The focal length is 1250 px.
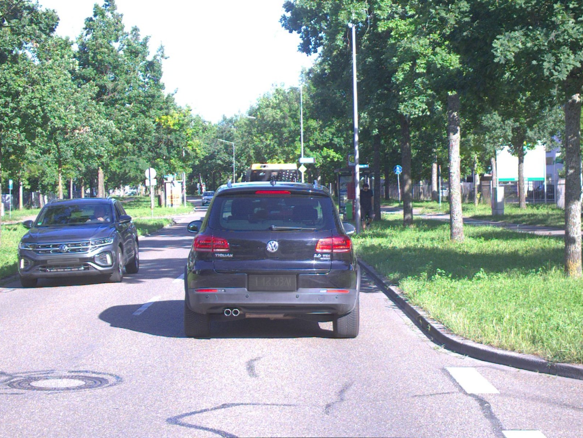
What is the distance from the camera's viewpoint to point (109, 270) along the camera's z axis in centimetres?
2231

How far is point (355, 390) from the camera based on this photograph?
9.97m

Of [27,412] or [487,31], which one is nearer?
[27,412]

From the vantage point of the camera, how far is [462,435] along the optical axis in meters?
8.10

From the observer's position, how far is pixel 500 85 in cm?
2061

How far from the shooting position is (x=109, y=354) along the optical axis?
1197 centimetres

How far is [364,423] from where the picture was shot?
8.37 metres

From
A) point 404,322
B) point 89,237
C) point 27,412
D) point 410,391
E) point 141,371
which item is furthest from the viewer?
point 89,237

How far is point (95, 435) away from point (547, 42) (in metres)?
9.72

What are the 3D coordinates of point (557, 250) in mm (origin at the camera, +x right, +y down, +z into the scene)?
(5662, 672, 26543)

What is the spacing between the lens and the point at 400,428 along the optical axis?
27.1ft

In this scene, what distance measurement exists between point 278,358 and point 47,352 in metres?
2.34

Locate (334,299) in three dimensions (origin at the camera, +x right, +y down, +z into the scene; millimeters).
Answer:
(420, 776, 12116)

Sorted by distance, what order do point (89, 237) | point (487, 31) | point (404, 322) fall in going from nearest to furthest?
point (404, 322) → point (487, 31) → point (89, 237)

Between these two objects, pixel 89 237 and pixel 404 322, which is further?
pixel 89 237

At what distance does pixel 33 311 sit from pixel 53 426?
9288 mm

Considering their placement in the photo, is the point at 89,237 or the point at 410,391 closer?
the point at 410,391

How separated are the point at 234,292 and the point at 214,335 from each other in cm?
68

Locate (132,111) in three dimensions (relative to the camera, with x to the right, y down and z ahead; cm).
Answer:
(-767, -517, 6033)

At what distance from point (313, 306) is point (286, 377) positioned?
1.62 metres

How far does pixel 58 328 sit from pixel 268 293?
3.82 m

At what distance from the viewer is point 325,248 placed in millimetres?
12205

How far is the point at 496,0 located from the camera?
16.2 meters
